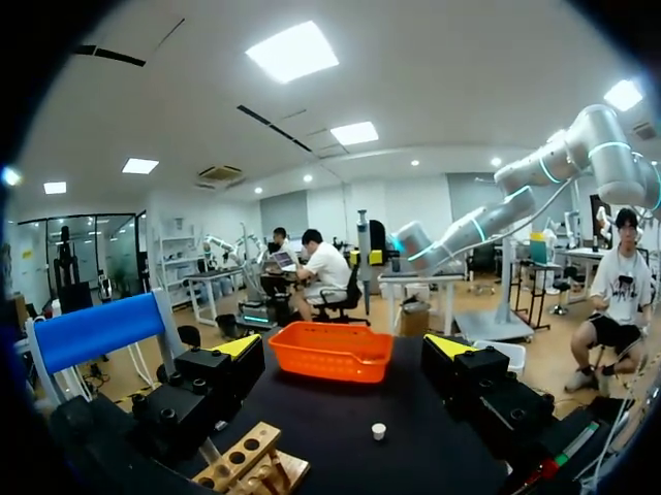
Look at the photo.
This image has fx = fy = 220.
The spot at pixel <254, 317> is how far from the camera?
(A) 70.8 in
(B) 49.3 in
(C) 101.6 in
(C) 101.6 in
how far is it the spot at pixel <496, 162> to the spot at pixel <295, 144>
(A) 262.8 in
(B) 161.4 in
(B) 161.4 in
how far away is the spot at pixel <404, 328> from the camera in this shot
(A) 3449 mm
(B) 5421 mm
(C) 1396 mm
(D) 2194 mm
(D) 2194 mm
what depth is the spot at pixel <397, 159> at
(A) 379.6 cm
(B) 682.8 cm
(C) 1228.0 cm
(A) 379.6 cm
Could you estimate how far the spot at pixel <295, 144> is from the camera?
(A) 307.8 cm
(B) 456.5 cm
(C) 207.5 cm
(A) 307.8 cm
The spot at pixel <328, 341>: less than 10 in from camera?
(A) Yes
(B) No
(B) No
